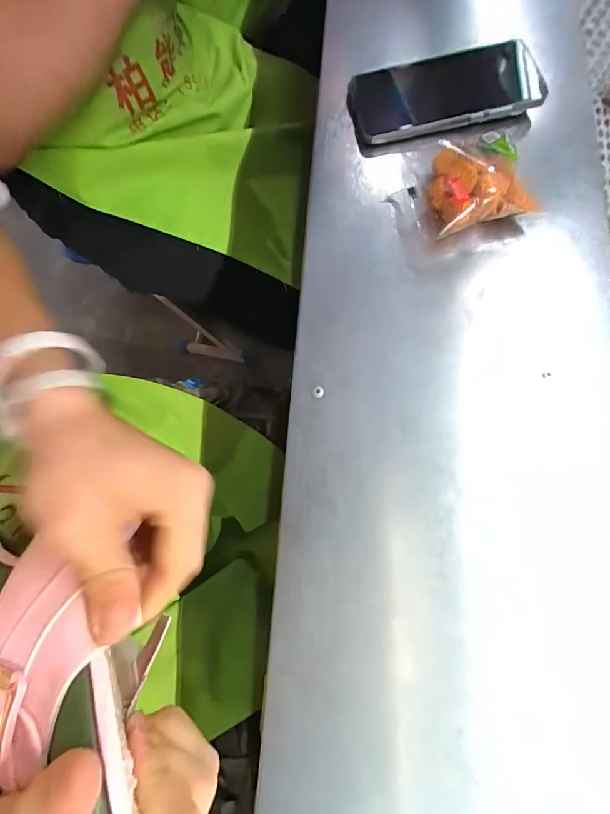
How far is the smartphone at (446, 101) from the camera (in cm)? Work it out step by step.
Edge pixels: (350, 115), (542, 74)
True size across the view ≈ 17.2 cm
Size in pixels = √((542 − 350)² + (115 − 74)²) = 196 px
Focal length ≈ 350 px
Depth = focal length × true size ÷ size in pixels = 350 × 17.2 ÷ 196 = 30.7 cm
